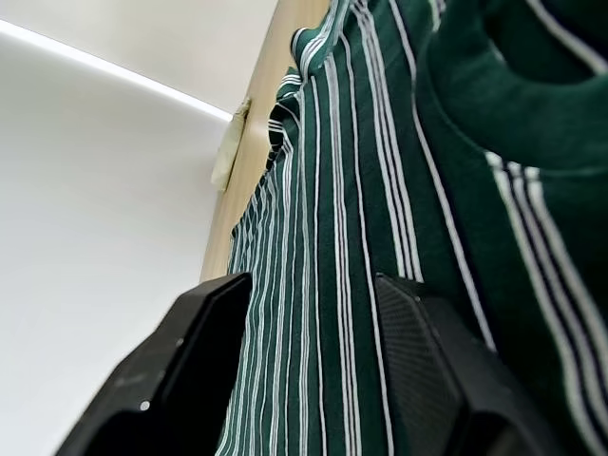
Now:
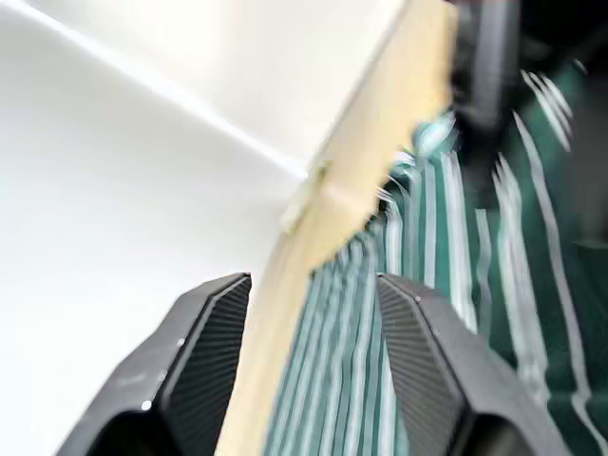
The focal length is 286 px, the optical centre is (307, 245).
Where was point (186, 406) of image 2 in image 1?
on the gripper
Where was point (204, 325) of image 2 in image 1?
on the gripper
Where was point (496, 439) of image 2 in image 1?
on the gripper
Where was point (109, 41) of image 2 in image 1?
out of view
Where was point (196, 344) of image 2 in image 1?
on the gripper
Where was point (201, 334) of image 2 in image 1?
on the gripper
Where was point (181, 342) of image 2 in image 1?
on the gripper
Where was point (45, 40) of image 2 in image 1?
out of view
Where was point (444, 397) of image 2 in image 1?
on the gripper
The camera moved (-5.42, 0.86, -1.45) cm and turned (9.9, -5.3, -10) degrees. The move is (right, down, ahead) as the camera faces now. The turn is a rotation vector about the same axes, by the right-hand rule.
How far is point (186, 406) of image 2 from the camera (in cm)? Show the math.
Match in image 1: it moves with the camera, so can't triangulate
Depth by eye ~ 5.9 cm
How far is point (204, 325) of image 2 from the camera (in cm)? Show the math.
Match in image 1: it moves with the camera, so can't triangulate
Depth by eye ~ 6.6 cm
